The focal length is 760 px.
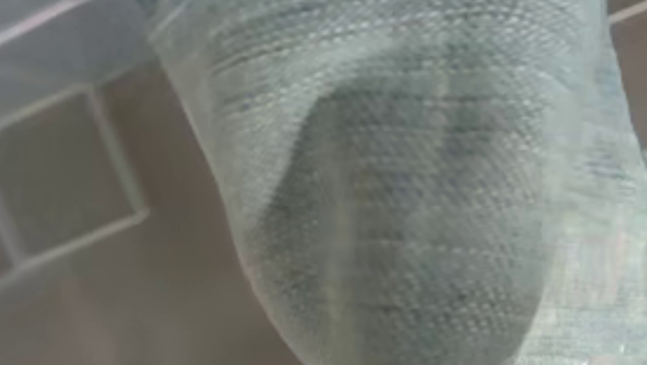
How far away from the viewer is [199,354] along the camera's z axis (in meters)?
0.373

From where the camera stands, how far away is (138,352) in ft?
1.250

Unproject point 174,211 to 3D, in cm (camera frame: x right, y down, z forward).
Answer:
(-7.0, 1.4, 36.7)

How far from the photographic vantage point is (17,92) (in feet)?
1.128

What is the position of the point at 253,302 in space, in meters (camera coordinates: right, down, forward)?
(-0.032, 0.057, 0.362)

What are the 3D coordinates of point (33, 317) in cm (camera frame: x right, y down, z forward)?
(-13.8, 6.5, 37.7)

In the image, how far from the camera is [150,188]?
367 millimetres

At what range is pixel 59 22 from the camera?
0.278 metres

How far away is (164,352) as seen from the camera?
37.7cm

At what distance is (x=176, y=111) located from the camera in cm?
35.9

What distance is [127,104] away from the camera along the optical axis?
1.196ft

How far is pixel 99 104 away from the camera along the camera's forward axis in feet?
1.206
